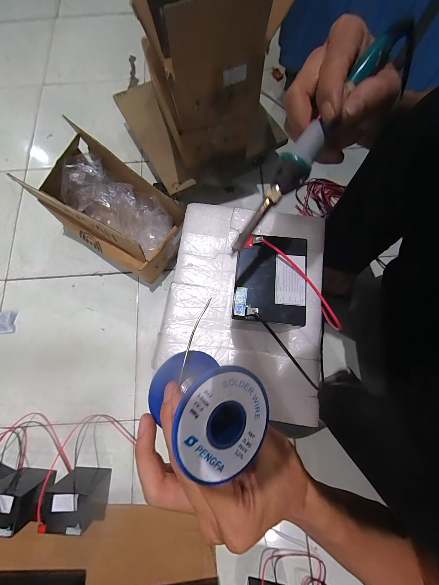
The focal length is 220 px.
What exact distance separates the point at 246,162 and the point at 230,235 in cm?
49.3

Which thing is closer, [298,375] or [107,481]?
[298,375]

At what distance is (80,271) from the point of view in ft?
2.184

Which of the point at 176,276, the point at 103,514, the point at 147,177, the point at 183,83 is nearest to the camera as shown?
the point at 176,276

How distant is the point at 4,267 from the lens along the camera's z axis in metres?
0.669

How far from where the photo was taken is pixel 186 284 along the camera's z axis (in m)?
0.319

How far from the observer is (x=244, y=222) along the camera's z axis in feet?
1.102

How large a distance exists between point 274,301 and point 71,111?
3.371 feet

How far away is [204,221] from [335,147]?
197 mm

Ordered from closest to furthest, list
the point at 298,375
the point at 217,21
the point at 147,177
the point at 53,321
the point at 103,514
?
the point at 298,375 < the point at 217,21 < the point at 103,514 < the point at 53,321 < the point at 147,177

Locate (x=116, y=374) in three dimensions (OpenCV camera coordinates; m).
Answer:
(-0.275, 0.218, 0.592)

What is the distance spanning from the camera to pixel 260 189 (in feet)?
2.400

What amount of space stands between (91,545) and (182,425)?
2.214ft

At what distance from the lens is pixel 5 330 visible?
23.92 inches

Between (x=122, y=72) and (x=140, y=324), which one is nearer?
(x=140, y=324)

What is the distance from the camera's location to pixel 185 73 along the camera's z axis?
41.0 cm

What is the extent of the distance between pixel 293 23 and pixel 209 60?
0.426 m

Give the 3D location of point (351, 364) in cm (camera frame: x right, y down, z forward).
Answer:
(35.0, 19.1, 58.8)

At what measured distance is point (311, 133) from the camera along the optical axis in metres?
0.153

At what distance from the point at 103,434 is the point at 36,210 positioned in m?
0.695

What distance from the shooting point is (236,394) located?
0.136 metres

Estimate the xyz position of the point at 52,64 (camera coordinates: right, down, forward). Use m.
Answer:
(-0.627, -0.855, 0.833)

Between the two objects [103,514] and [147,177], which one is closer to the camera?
[103,514]
